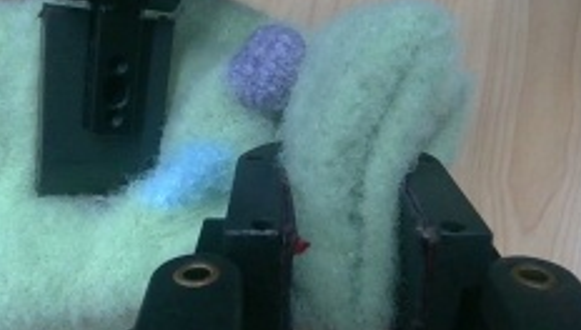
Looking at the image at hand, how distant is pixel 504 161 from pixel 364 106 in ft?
0.57

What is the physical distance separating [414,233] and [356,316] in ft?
0.06

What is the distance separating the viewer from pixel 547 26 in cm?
26.1

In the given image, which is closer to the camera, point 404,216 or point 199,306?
point 199,306

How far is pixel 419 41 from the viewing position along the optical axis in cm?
9.0

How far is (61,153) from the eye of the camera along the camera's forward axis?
0.311 feet

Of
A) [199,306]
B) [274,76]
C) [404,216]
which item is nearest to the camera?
[199,306]

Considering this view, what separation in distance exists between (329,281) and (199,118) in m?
0.04

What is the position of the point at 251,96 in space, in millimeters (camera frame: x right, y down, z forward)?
(-8, -13, 105)

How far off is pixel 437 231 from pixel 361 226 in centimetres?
1.6

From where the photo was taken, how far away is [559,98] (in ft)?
0.80

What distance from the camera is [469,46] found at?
271 millimetres

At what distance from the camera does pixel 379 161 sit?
0.09 m

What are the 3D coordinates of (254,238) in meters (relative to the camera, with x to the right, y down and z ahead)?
(-0.005, 0.010, 0.071)

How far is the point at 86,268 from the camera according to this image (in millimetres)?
91

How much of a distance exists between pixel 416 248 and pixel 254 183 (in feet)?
0.09

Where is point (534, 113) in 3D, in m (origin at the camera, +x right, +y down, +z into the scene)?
(0.110, -0.023, 0.246)

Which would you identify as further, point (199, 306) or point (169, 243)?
point (169, 243)

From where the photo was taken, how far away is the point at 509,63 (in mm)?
260

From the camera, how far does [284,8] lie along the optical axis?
0.32m

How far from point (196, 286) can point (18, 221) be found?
0.05m

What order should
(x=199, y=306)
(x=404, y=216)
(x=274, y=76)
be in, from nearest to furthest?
(x=199, y=306)
(x=404, y=216)
(x=274, y=76)

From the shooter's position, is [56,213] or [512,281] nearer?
[512,281]
